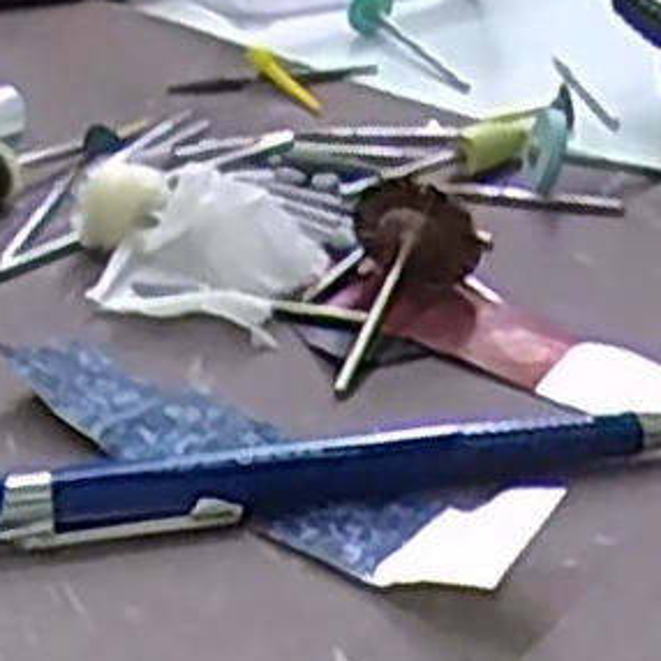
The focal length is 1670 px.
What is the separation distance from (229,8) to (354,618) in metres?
0.232

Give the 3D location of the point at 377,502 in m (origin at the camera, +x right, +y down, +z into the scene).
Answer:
(0.007, 0.026, 0.247)

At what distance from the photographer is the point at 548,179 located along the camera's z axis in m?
0.340

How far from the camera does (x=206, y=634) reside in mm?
223

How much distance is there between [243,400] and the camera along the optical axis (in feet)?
0.895

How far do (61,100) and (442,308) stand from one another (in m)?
0.135

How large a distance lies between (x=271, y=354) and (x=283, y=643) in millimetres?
76

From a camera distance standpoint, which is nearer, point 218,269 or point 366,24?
point 218,269

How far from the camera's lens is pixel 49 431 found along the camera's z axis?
260 millimetres

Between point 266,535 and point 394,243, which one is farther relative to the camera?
point 394,243

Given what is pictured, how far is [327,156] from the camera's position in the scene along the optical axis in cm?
35.0

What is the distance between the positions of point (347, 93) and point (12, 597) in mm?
197

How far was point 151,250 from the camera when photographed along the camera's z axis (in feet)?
1.020

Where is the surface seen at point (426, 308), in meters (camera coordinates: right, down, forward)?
(0.017, -0.004, 0.298)

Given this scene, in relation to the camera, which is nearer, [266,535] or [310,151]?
[266,535]

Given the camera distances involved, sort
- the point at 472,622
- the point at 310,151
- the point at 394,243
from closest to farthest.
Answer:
1. the point at 472,622
2. the point at 394,243
3. the point at 310,151

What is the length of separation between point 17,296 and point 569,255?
104mm

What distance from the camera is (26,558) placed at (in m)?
0.235

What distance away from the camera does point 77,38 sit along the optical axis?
1.370 ft

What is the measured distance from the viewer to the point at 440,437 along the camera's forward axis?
0.809 ft

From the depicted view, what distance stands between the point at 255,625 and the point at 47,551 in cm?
3.4

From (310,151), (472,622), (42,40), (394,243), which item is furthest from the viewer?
(42,40)

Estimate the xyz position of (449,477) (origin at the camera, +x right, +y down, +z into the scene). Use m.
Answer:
(0.018, 0.022, 0.249)
